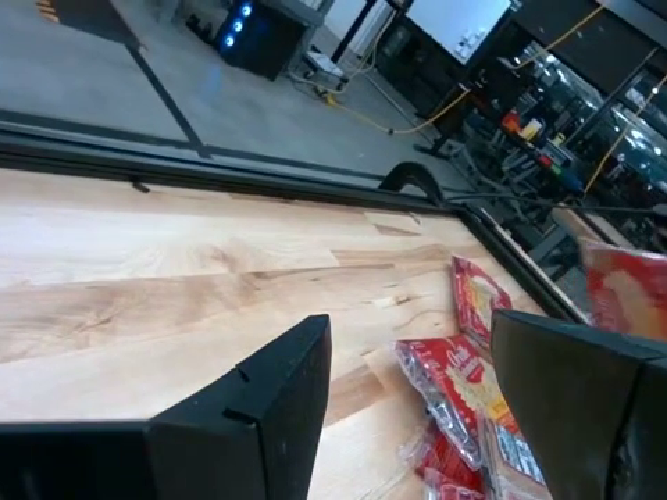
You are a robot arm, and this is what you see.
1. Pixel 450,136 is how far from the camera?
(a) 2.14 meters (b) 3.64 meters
b
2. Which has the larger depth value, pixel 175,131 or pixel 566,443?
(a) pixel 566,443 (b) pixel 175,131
b
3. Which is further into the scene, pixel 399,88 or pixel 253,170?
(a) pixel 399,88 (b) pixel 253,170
a
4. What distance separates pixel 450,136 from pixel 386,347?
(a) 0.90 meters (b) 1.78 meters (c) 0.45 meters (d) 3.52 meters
d
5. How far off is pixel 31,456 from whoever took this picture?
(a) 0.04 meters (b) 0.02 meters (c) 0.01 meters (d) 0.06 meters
a
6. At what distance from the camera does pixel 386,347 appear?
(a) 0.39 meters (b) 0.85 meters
a
